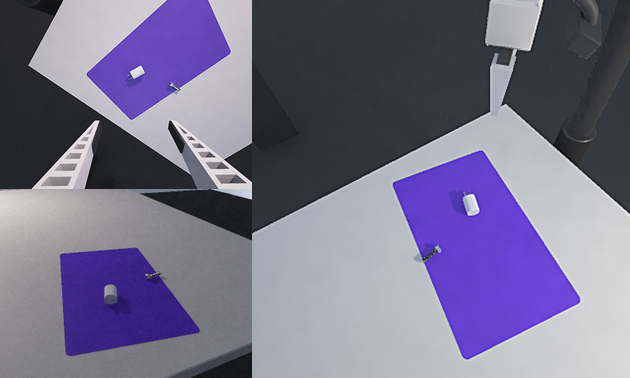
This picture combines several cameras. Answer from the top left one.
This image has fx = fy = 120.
the spot at 132,129 range from camera: 515 mm
the plug at 137,72 range from camera: 382 mm
the bolt at 174,85 range from camera: 417 mm
